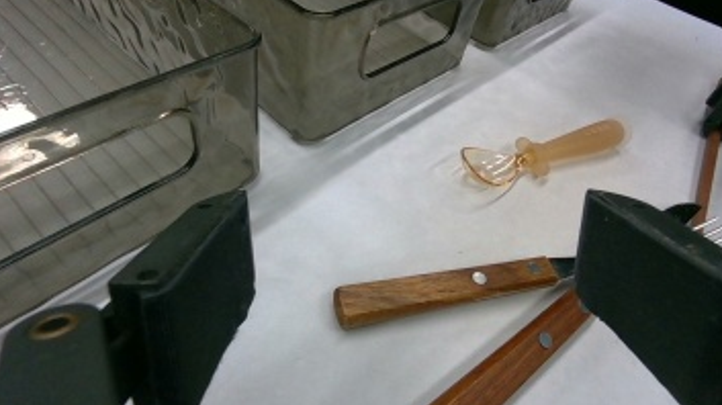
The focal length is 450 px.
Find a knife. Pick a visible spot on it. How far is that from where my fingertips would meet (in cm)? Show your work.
Where the fingertips would meet: pixel (418, 213), depth ~ 11.4 cm
Knife: pixel (373, 301), depth ~ 17.5 cm
Forward = object depth - fingertip depth = 17.5 - 11.4 = 6.1 cm
Right of the fingertips ~ -1.2 cm
Down from the fingertips ~ 3.9 cm
Total distance = sqrt(forward**2 + right**2 + down**2) = sqrt(6.1**2 + (-1.2)**2 + 3.9**2) = 7.3 cm
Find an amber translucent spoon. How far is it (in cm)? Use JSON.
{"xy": [495, 168], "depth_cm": 25.6}
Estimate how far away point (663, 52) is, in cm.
40.0
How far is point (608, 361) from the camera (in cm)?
18.6
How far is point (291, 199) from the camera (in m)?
0.215
